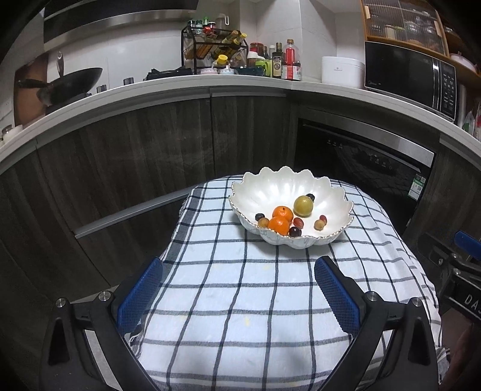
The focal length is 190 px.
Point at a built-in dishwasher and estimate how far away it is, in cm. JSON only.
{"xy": [361, 162], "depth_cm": 56.0}
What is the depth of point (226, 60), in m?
0.75
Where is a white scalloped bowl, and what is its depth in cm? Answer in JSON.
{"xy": [270, 188], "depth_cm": 50.0}
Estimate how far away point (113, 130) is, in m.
0.41
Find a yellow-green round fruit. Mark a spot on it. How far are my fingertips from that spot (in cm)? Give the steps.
Where the fingertips would meet: pixel (237, 252), depth ≈ 13.1 cm
Yellow-green round fruit: pixel (303, 205), depth ≈ 40.9 cm
Ahead = object depth - fingertip depth = 40.9 - 13.1 = 27.8 cm
Right of the fingertips ≈ 15.1 cm
Down from the fingertips ≈ -3.2 cm
Distance = sqrt(ahead^2 + right^2 + down^2) = sqrt(27.8^2 + 15.1^2 + (-3.2)^2) = 31.8 cm
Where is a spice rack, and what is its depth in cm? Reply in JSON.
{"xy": [216, 50], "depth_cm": 76.7}
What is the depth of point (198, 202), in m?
0.48
